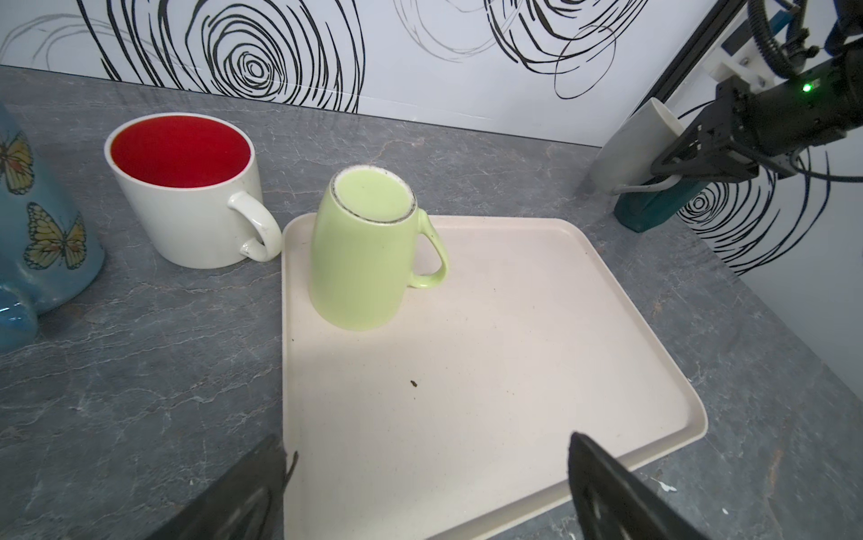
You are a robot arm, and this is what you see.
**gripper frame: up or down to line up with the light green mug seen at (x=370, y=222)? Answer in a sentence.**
For pointing at the light green mug seen at (x=370, y=222), the required vertical shift in the end effector's frame is up.

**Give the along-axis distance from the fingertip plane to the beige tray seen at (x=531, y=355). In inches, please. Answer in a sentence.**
Along the gripper's pointing direction, the beige tray seen at (x=531, y=355) lies ahead of the fingertips by 6.5 in.

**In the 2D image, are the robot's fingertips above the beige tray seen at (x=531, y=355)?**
No.

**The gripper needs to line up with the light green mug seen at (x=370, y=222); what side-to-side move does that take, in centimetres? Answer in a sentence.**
Compared with the fingertips, the light green mug seen at (x=370, y=222) sits off to the side by 3.6 cm to the left.

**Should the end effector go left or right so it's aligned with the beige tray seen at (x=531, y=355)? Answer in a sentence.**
To center on the beige tray seen at (x=531, y=355), the arm must translate right.

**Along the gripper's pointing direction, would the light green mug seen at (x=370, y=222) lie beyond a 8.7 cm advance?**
yes

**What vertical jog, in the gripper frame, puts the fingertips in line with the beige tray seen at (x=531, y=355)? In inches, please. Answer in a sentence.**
The up/down move of the end effector in its own frame that lines it up with the beige tray seen at (x=531, y=355) is 4.3 in down.

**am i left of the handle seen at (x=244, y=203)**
no

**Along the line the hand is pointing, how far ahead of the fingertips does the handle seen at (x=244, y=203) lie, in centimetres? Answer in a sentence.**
Along where the gripper points, the separation between its tips and the handle seen at (x=244, y=203) is 14.9 cm.

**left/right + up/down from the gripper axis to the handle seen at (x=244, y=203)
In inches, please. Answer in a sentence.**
Aligning the claw with the handle seen at (x=244, y=203) in the end effector's frame takes 5.1 in to the left and 1.3 in up.

